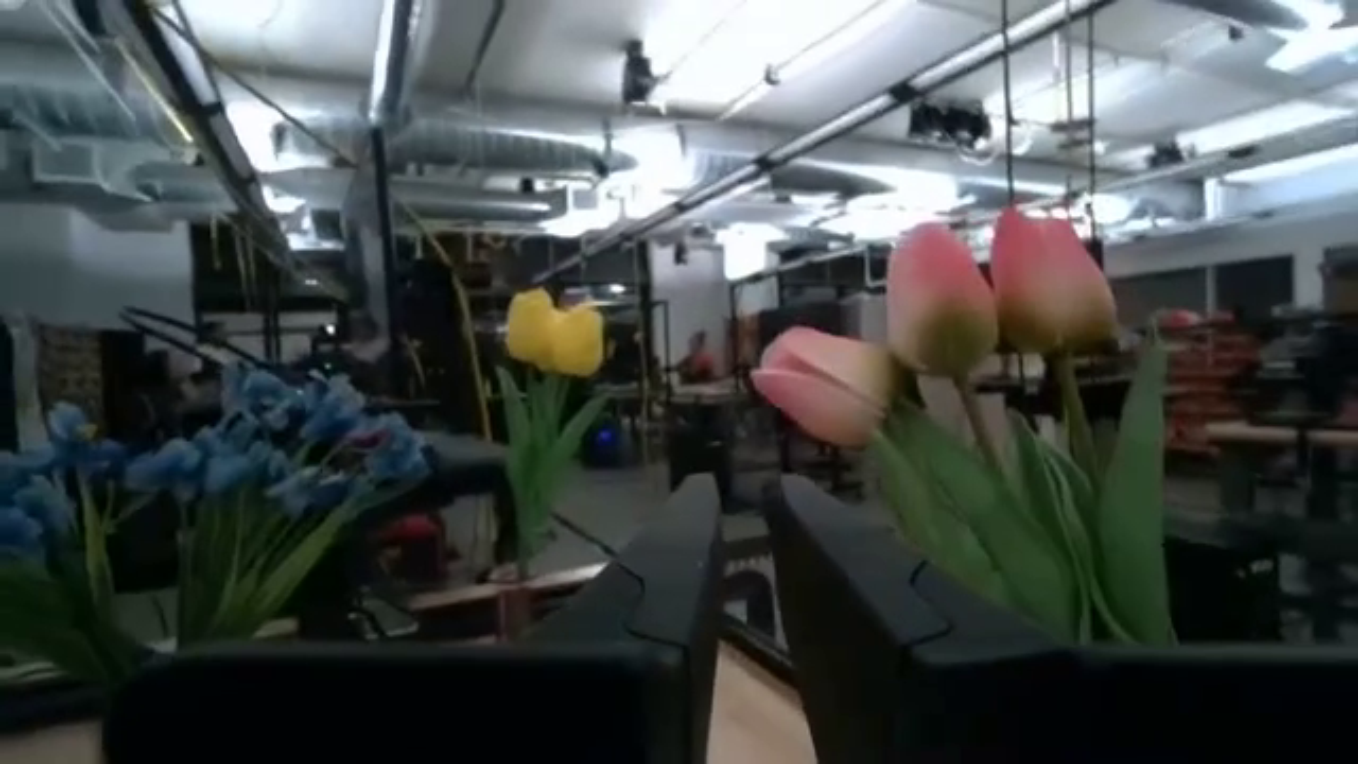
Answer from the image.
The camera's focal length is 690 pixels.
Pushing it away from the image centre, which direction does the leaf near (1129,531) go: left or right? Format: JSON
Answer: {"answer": "right"}
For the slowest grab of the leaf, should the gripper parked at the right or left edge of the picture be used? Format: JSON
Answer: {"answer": "left"}
